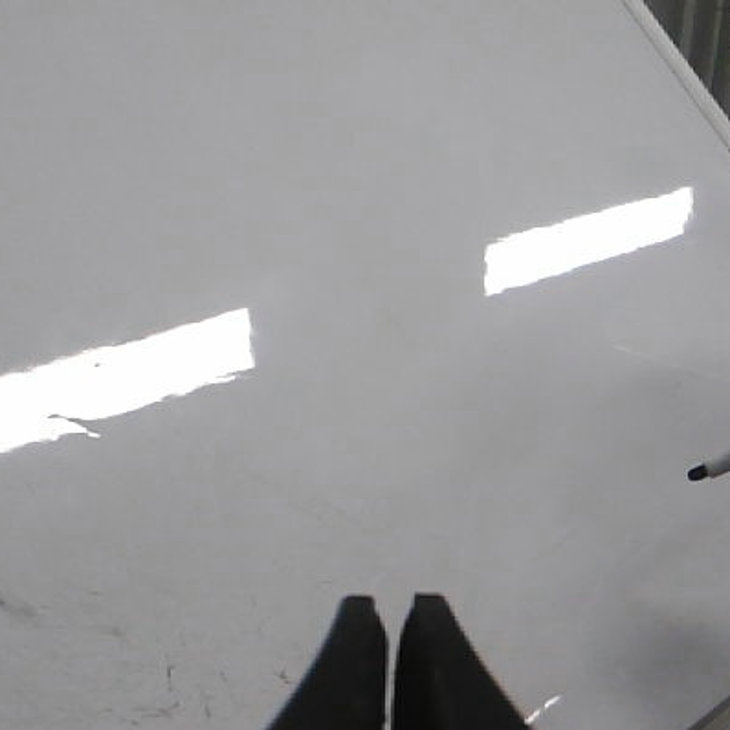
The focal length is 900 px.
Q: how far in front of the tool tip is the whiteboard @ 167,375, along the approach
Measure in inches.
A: 8.6
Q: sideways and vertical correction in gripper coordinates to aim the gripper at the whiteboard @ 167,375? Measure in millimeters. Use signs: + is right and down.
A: (-79, 35)
